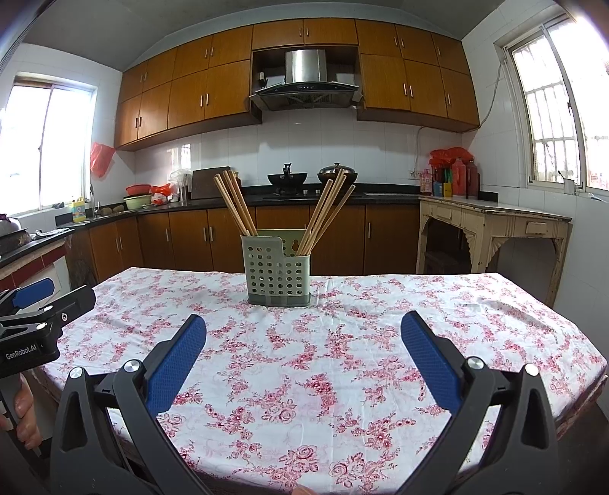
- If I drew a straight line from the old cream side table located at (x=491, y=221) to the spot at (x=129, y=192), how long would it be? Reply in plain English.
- Approximately 2756 mm.
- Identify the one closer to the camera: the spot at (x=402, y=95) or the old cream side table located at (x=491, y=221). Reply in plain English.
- The closer one is the old cream side table located at (x=491, y=221).
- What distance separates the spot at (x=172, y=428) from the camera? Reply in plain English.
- I'd estimate 163 mm.
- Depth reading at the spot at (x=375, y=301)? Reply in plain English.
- Close to 451 mm.
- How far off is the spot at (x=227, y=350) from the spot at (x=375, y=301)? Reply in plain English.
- I get 297 mm.
